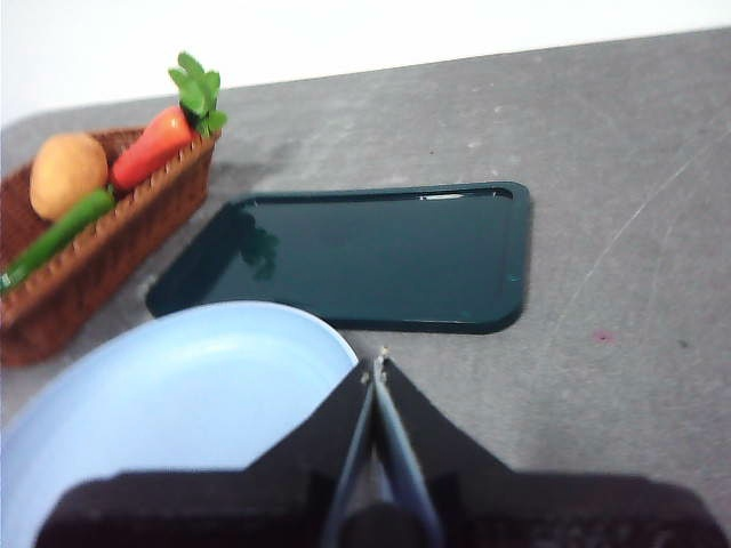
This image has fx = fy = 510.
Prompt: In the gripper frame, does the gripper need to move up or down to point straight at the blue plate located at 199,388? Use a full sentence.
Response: In the gripper's frame, the vertical direction toward the blue plate located at 199,388 is down.

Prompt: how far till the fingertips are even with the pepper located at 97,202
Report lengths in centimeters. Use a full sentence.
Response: In the gripper's forward direction, the gap from the tips to the pepper located at 97,202 measures 32 centimeters.

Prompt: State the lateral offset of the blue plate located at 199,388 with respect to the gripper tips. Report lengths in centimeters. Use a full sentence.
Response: For the fingers to line up with the blue plate located at 199,388, the hand should shift 10 centimeters to the left.

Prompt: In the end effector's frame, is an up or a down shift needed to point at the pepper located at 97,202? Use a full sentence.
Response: In the gripper's frame, pointing straight at the pepper located at 97,202 requires the gripper to move down.

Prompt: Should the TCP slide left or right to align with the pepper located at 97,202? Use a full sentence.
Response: For alignment with the pepper located at 97,202, the direction of travel is left.

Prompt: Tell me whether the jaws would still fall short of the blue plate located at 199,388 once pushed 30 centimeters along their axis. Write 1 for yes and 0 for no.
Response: 0

